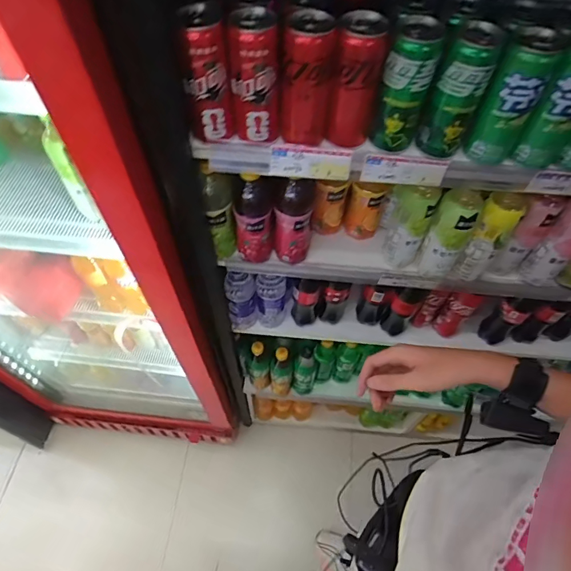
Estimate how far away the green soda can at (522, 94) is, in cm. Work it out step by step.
Edges: (547, 26), (476, 162)
Real span: about 17.8 cm
Span in pixels = sqrt((547 - 476)^2 + (162 - 26)^2) = 153 px
Focal length: about 430 px
Distance = focal length * real span / span in pixels = 430 * 17.8 / 153 = 50.0 cm
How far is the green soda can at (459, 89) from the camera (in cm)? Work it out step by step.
Edges: (487, 21), (428, 156)
Real span: about 17.4 cm
Span in pixels = sqrt((487 - 428)^2 + (156 - 21)^2) = 147 px
Distance = focal length * real span / span in pixels = 430 * 17.4 / 147 = 50.9 cm
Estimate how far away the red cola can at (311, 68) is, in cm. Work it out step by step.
Edges: (313, 8), (296, 144)
Real span: about 16.3 cm
Span in pixels = sqrt((313 - 296)^2 + (144 - 8)^2) = 137 px
Distance = focal length * real span / span in pixels = 430 * 16.3 / 137 = 51.2 cm
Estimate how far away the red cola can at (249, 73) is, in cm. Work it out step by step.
Edges: (253, 5), (253, 142)
Real span: about 16.5 cm
Span in pixels = 142 - 5 = 137 px
Distance = focal length * real span / span in pixels = 430 * 16.5 / 137 = 51.8 cm
